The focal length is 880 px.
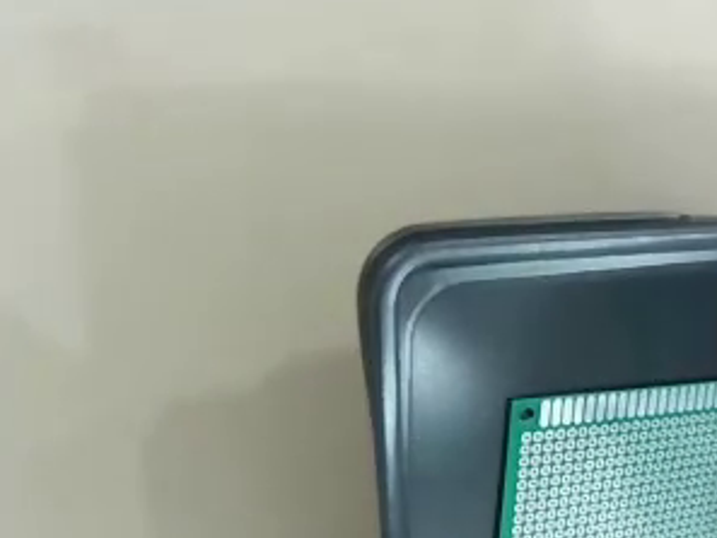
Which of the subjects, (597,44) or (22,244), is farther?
(597,44)

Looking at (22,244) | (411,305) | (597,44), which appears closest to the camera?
(411,305)

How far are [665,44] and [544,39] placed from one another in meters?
0.029

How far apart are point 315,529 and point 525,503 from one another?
0.156 feet

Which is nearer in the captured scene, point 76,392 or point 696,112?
point 76,392

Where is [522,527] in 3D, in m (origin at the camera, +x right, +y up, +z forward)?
(0.031, -0.048, 0.156)

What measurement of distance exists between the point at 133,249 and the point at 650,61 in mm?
112

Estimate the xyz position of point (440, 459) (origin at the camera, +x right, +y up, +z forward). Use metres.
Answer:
(0.014, -0.033, 0.148)

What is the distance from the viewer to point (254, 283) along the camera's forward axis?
164 millimetres

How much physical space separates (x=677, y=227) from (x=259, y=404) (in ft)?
0.290

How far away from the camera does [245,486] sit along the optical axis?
171 millimetres

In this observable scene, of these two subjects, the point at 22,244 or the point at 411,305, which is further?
the point at 22,244

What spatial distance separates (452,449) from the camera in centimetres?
14.8

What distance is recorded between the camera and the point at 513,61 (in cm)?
16.7

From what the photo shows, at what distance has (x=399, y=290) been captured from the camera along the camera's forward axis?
109 millimetres

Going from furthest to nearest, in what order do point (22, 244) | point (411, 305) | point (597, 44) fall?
point (597, 44), point (22, 244), point (411, 305)

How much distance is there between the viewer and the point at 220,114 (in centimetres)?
15.6

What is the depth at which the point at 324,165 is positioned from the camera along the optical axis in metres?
0.163

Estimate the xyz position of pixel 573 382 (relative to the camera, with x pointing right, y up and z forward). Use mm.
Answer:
(39, -20, 152)

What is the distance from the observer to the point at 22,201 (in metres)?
0.149

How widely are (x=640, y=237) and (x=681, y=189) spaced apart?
7.5cm

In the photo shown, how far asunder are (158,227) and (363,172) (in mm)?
40

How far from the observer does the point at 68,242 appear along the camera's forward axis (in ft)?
0.503
